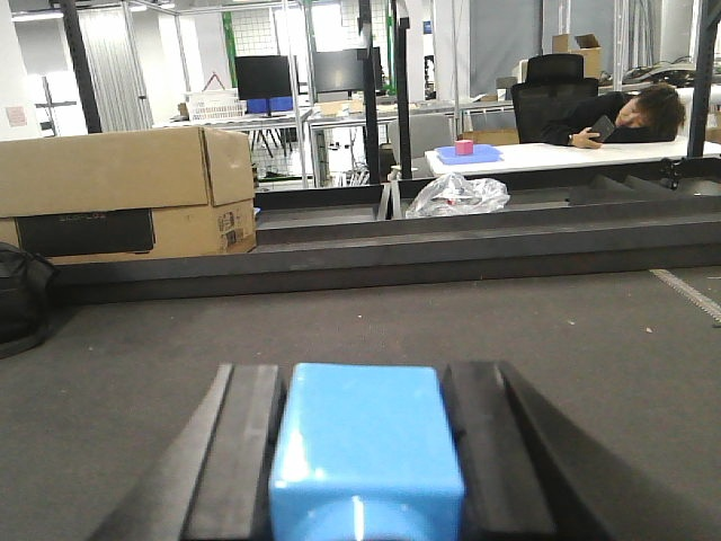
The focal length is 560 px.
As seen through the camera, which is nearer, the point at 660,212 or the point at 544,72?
the point at 660,212

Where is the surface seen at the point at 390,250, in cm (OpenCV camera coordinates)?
(4.9, -0.3, 90.9)

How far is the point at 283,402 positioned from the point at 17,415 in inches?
27.78

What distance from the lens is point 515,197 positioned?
67.88 inches

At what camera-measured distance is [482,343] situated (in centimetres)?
72.5

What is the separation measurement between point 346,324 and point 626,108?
5.908 ft

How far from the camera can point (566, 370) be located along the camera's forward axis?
65.0 cm

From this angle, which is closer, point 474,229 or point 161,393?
point 161,393

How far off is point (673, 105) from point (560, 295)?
1.605 m

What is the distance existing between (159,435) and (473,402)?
0.581m

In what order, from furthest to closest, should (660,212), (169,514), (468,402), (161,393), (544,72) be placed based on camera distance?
(544,72)
(660,212)
(161,393)
(468,402)
(169,514)

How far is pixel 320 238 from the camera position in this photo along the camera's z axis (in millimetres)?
1135

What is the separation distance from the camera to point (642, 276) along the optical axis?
0.884 m

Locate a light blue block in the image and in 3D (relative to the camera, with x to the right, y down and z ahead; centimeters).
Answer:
(364, 434), at (0.1, 2.8, 8.5)

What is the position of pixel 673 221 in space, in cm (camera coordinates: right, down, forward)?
(60.2, -6.1, 108.6)

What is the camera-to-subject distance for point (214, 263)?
935 mm

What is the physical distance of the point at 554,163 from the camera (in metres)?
1.896

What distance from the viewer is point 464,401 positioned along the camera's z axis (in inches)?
3.73
